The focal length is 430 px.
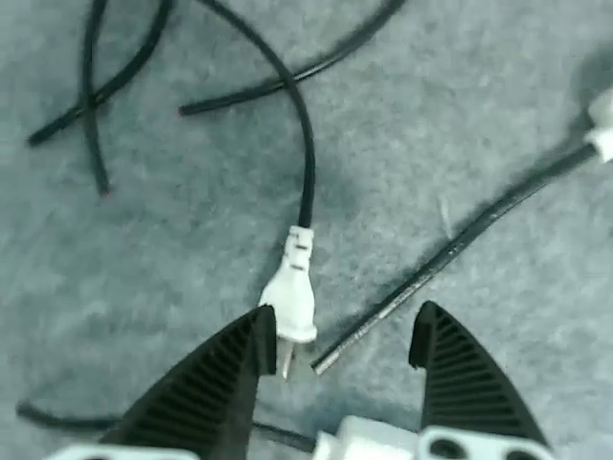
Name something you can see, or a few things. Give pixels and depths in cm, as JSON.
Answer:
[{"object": "white two-prong plug", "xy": [292, 297], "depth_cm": 15.7}]

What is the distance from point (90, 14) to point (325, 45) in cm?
8.4

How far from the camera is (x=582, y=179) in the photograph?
15.6cm

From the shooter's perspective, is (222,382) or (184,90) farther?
(184,90)

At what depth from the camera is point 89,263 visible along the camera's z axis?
0.543 ft

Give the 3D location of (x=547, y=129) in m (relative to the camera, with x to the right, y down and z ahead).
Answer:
(0.082, -0.036, 0.156)

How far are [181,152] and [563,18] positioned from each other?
0.146 m

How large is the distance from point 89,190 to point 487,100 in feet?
0.494

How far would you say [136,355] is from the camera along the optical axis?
16.9 cm

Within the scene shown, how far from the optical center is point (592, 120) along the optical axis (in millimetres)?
153

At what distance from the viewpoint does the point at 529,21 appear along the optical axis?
154mm

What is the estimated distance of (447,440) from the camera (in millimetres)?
73

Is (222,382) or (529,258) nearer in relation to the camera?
(222,382)

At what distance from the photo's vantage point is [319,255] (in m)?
0.162

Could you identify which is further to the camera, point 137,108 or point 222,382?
point 137,108

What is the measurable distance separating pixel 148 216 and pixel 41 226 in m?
0.042

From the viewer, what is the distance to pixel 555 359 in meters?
0.161

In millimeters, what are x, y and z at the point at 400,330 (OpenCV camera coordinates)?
(31, 37, 163)
